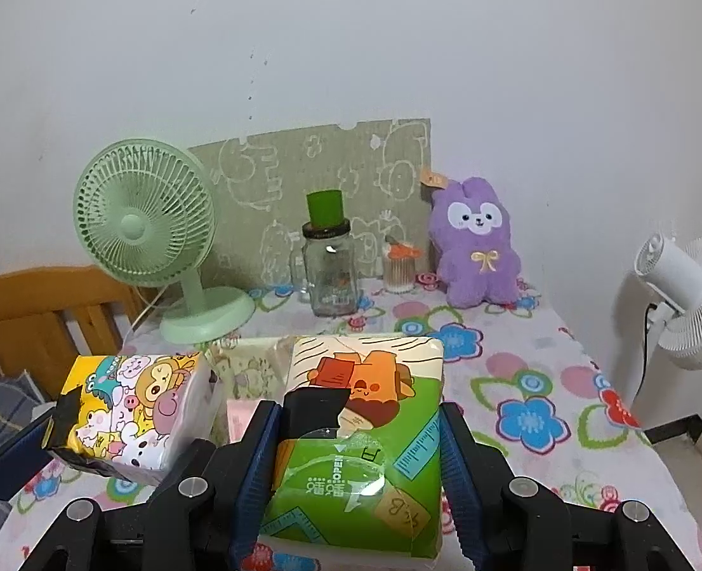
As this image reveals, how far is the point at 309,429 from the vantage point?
0.343ft

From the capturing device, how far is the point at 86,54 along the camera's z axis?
1.742 feet

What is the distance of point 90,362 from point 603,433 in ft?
1.416

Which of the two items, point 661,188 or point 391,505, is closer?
point 391,505

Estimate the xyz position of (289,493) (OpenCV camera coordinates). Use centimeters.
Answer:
(-1.6, 5.4, 9.1)

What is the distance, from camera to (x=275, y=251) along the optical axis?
28.23 inches

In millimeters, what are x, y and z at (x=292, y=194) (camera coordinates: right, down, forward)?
(-103, -161, 673)

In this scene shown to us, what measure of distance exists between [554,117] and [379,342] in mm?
683

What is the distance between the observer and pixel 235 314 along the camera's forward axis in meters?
0.621

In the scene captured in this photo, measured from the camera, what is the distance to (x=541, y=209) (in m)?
0.675

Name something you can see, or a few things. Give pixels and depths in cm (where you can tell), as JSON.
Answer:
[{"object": "yellow pack", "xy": [139, 419], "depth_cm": 11.7}, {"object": "white fan", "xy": [697, 296]}]

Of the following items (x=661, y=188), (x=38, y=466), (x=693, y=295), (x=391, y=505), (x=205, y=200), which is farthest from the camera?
(x=661, y=188)

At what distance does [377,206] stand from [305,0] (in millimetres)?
394

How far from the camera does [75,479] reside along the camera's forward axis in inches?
12.69

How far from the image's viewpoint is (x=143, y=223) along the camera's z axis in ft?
1.471

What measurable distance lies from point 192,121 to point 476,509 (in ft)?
2.331

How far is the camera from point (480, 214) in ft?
1.951

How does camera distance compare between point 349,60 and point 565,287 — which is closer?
point 349,60
